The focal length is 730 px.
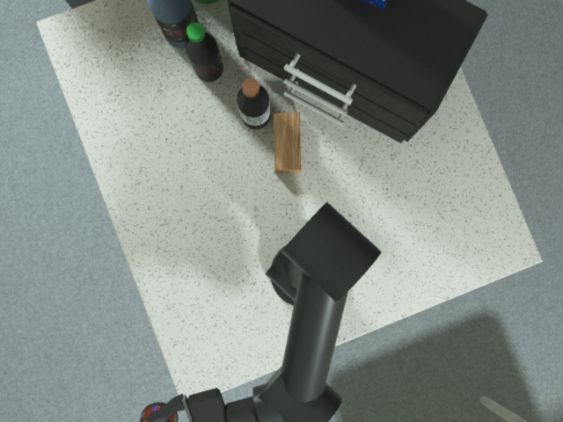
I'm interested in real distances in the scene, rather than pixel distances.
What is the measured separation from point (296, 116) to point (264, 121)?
2.53 inches

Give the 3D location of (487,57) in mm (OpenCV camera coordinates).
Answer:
(685, -510, 2395)

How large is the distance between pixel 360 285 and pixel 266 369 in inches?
9.94

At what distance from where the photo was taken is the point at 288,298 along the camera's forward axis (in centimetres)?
142.8

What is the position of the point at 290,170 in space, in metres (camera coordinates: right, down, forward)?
(0.018, -0.080, 1.450)

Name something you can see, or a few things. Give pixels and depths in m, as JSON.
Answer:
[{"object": "bottle", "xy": [203, 54], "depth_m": 1.340}, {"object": "block", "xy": [287, 142], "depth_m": 1.448}]

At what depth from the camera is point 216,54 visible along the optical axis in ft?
4.513

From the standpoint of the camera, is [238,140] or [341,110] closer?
[341,110]

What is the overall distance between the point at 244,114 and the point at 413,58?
1.125 feet

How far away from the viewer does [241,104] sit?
4.397ft

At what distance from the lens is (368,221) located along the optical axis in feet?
4.840

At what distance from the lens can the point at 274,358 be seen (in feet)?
4.767

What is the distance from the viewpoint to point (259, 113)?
1355 millimetres

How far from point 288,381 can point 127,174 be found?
0.567 meters

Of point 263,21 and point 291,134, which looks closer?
point 263,21

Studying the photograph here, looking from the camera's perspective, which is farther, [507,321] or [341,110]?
[507,321]

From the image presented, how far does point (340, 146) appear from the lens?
4.883 ft

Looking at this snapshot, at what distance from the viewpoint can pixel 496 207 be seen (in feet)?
4.845
